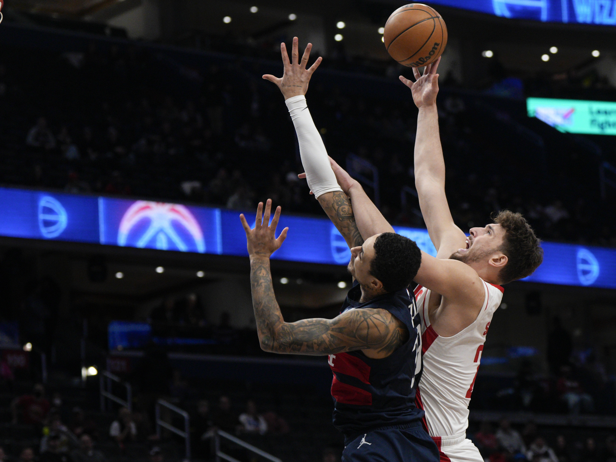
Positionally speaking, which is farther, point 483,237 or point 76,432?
point 76,432

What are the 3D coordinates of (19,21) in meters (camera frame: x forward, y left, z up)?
(22.51, 6.94, 5.05)

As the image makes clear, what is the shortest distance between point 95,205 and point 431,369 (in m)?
11.4

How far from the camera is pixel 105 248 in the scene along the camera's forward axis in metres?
14.9

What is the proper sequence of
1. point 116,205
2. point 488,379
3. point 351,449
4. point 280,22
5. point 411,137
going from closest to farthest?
1. point 351,449
2. point 116,205
3. point 488,379
4. point 411,137
5. point 280,22

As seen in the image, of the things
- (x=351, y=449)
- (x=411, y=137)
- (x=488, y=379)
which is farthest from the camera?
(x=411, y=137)

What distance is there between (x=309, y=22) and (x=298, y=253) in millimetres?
13190

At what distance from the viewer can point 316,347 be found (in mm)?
3695

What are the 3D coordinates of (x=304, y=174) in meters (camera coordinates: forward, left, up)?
(4.55, 0.02, 0.27)

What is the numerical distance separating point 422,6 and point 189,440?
9.78 meters

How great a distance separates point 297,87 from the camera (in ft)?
14.4

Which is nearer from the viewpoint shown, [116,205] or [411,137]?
[116,205]

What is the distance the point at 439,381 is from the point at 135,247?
11443mm

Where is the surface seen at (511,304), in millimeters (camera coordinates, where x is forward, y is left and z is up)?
(25031, -5476, -1963)

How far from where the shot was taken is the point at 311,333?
3721 millimetres

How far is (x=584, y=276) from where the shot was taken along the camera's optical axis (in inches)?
753

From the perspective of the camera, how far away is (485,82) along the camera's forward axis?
28469 mm

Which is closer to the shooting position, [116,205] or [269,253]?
[269,253]

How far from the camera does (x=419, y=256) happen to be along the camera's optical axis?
3.73 metres

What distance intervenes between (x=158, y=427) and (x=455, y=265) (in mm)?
10859

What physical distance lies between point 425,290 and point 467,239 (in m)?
0.33

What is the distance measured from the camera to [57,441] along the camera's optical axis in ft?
37.3

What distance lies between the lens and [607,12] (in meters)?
26.0
